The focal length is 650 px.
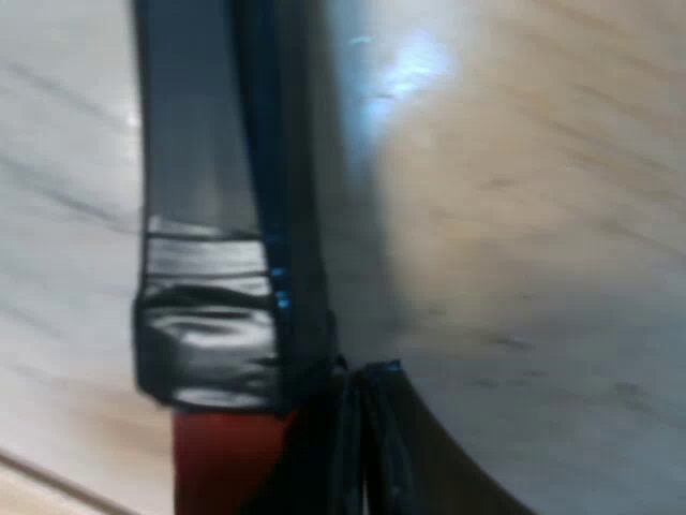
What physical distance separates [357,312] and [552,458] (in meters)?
0.040

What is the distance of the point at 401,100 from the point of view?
97 mm

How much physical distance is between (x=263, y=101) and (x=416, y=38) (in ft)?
0.087

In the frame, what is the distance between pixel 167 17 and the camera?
0.080 metres

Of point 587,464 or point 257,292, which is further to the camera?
point 587,464

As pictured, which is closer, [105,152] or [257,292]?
[257,292]

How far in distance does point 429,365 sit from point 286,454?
34 millimetres

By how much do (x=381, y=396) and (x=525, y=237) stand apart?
32mm

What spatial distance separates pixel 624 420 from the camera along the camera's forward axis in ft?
0.340

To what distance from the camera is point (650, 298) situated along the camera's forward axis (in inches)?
3.85

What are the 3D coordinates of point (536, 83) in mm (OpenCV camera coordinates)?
(26, -26, 93)

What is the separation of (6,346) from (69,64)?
0.056 meters

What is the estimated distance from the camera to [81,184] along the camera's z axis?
0.113 metres

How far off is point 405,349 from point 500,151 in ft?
0.116

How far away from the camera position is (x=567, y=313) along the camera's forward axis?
10.1 centimetres

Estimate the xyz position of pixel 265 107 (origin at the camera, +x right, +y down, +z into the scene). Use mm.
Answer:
(-11, -20, 83)

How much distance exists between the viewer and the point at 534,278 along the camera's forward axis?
0.329ft

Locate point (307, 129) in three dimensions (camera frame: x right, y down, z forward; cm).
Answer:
(-0.7, -2.0, 9.4)

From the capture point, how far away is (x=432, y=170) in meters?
0.099

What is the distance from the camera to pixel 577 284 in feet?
0.326
